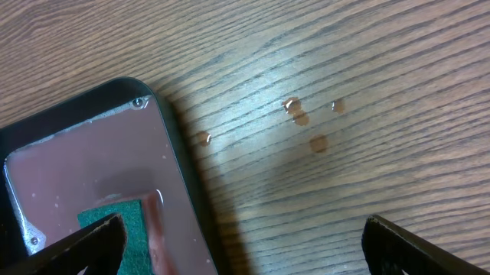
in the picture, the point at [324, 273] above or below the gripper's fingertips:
below
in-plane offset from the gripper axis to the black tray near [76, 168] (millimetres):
144 to the left / 43 down
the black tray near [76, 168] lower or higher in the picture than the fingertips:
higher
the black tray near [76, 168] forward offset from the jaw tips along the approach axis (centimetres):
11.0
